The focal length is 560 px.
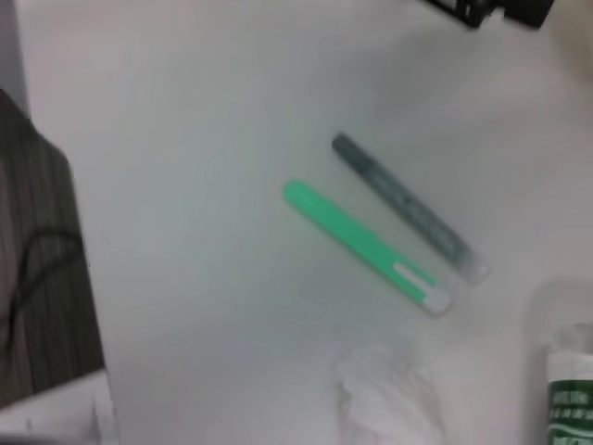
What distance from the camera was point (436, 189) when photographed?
0.364 m

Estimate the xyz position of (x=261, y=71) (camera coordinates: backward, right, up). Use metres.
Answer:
(-0.432, -0.031, 0.117)

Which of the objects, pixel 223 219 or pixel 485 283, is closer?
pixel 485 283

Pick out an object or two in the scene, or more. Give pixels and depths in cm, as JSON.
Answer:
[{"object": "art knife", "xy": [366, 245], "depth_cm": 34.3}]

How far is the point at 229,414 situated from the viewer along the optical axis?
1.055ft

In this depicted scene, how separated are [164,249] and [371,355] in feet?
0.502

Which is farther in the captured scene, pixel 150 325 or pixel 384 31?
pixel 384 31

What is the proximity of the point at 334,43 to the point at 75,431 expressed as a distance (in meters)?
0.321

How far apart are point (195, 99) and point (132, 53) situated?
79 mm

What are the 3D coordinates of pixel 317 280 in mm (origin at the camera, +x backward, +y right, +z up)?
(-348, 9, -35)

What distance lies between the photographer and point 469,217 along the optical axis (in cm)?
35.1

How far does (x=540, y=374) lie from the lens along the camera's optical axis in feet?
0.998

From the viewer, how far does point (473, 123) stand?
38.0 cm

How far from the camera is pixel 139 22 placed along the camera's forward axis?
47.8cm

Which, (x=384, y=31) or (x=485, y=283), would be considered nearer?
(x=485, y=283)

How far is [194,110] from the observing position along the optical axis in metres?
0.426

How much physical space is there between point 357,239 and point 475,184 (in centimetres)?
8.6

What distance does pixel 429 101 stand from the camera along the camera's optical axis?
39.5cm
